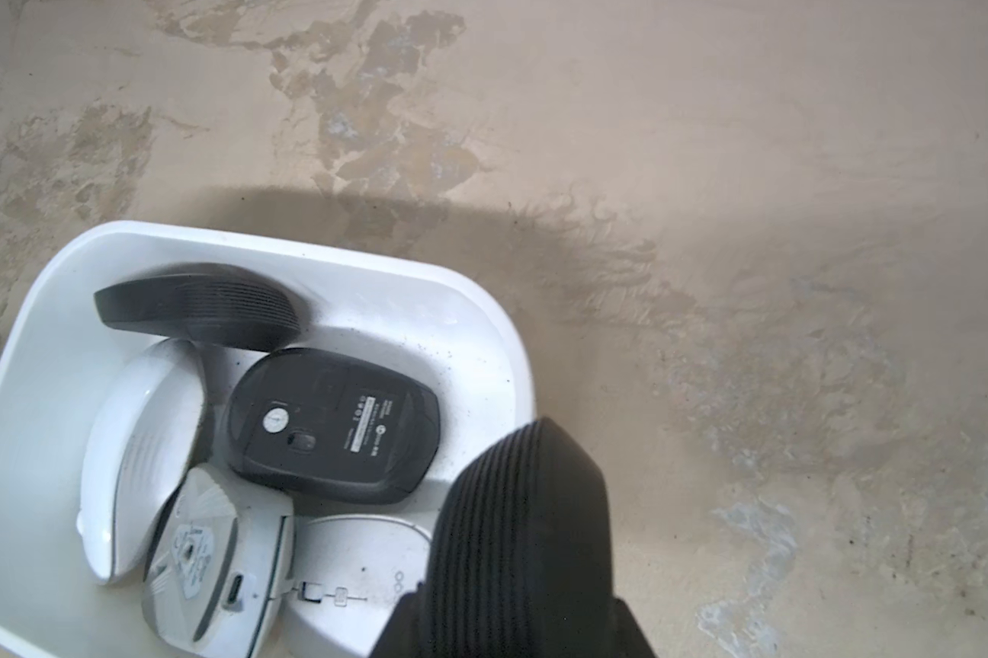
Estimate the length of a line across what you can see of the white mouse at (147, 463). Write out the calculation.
Actual span ≈ 4.6 cm
Edges: (87, 443), (183, 475)
Apparent span = √((183 − 87)² + (475 − 443)²) = 101 px
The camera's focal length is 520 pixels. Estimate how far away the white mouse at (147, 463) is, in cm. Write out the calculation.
Distance from the camera = focal length × actual span ÷ apparent span = 520 × 4.6 ÷ 101 = 23.7 cm
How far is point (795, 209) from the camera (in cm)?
22.7
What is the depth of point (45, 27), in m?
0.396
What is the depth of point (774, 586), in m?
0.199
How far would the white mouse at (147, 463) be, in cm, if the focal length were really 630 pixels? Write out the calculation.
Distance from the camera = focal length × actual span ÷ apparent span = 630 × 4.6 ÷ 101 = 28.7 cm
